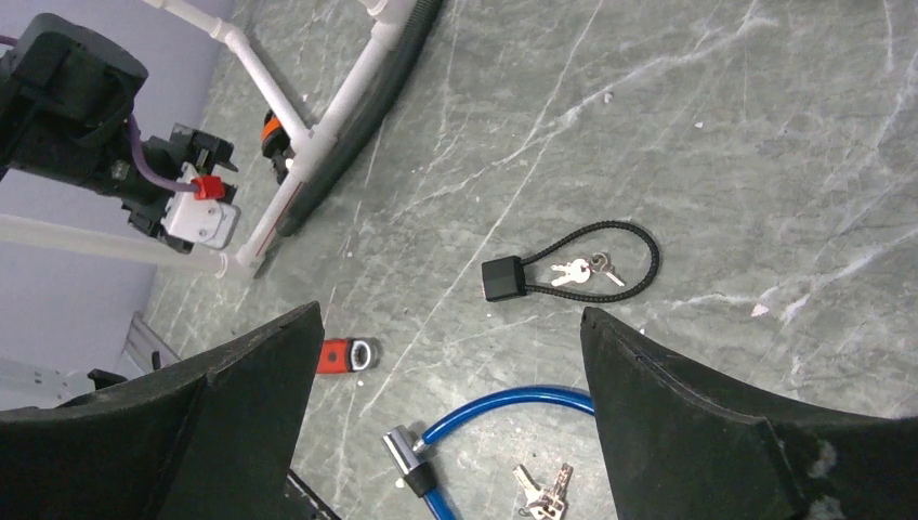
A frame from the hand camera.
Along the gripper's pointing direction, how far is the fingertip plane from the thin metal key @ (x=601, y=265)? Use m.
0.14 meters
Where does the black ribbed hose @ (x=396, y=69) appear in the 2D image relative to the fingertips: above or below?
above
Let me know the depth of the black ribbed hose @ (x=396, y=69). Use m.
0.51 meters
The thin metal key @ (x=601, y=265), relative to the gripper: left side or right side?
right
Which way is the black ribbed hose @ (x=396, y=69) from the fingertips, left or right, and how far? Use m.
left: 0.07 meters
